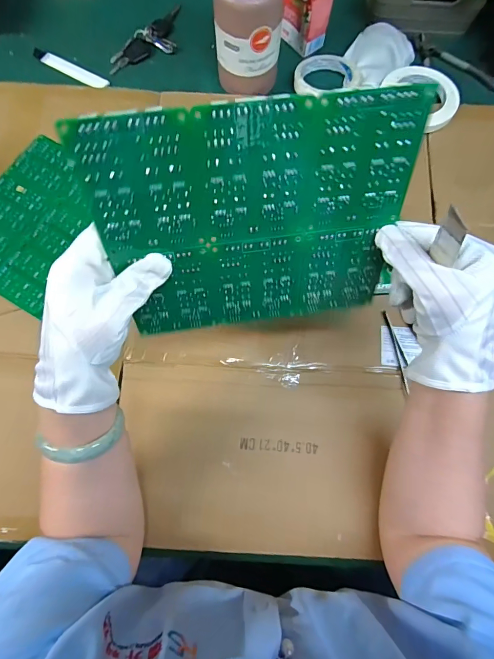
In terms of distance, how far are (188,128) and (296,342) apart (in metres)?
0.30

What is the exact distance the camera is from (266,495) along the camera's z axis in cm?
40.7

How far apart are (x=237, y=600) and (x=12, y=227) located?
1.596 feet

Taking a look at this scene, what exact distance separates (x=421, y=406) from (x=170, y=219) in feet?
0.84

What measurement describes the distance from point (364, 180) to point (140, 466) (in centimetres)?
35.8

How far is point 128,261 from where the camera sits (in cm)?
25.9

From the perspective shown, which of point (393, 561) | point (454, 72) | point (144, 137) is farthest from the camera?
point (454, 72)

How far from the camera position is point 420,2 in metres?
0.54

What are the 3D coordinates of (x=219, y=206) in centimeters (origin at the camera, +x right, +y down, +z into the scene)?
(-1.8, -8.0, 23.8)

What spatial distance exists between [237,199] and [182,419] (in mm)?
273

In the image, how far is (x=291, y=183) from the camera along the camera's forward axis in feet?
0.77

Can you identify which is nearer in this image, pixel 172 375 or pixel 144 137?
pixel 144 137

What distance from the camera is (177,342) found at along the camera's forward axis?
0.45 meters

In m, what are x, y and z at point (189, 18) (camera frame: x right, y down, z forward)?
(-0.093, -0.505, 0.592)

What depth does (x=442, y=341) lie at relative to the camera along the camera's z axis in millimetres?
268

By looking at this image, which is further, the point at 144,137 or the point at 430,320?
the point at 430,320

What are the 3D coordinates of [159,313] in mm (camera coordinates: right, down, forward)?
(-72, -13, 304)

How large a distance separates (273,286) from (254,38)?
0.38 metres

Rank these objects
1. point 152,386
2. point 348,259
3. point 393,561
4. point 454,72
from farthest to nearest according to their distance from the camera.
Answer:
point 454,72 > point 152,386 > point 393,561 > point 348,259

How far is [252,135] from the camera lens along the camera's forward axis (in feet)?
0.69

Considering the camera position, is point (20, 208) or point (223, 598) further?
point (20, 208)

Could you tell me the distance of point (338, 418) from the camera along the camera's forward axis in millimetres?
427

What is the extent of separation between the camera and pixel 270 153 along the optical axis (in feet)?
0.72
